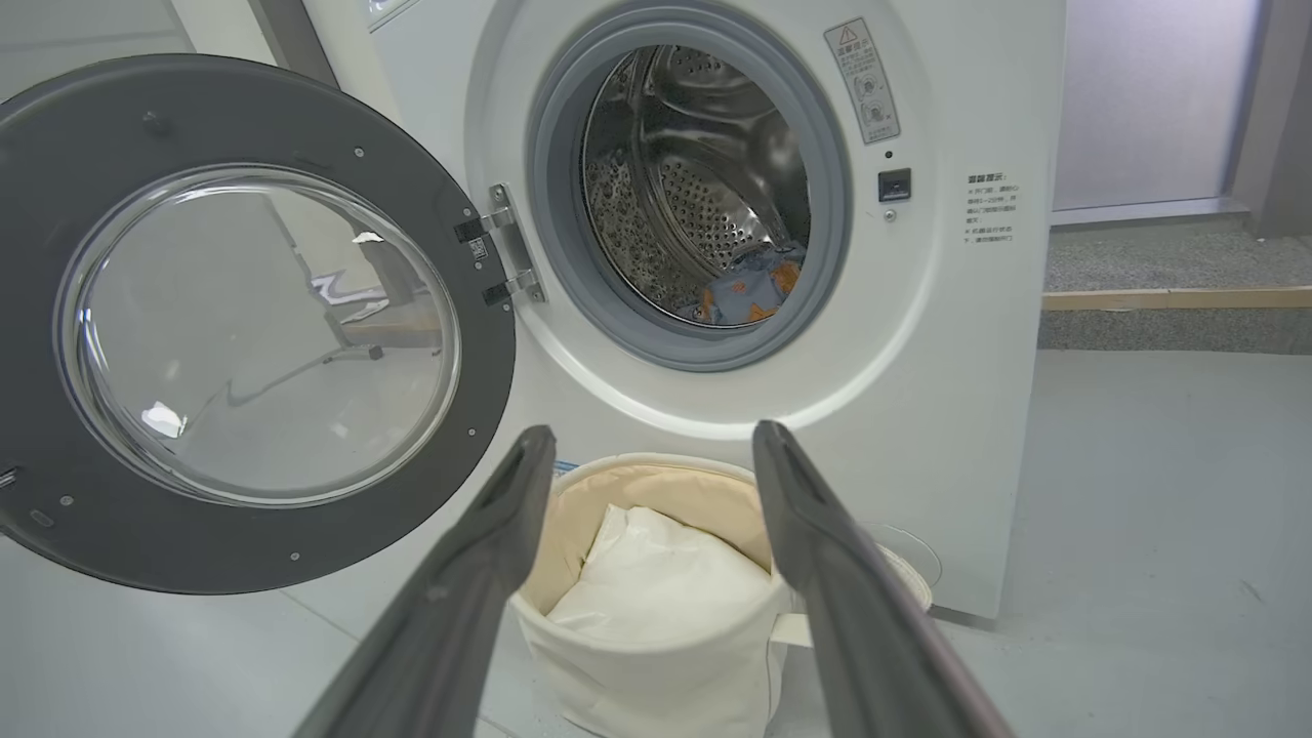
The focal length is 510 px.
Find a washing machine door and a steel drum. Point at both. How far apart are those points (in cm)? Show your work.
Washing machine door: pixel (483, 410), depth ≈ 59.1 cm
Steel drum: pixel (697, 173), depth ≈ 82.4 cm
Gap across the image ≈ 45.8 cm
Depth gap = 82.4 - 59.1 = 23.3 cm
Total distance = √(gap across the image² + depth gap²) = √(45.8² + 23.3²) = 51.4 cm
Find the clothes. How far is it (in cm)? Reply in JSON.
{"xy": [753, 293], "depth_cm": 64.8}
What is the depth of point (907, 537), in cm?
51.7
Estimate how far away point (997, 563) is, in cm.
48.0
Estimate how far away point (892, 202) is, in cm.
38.0
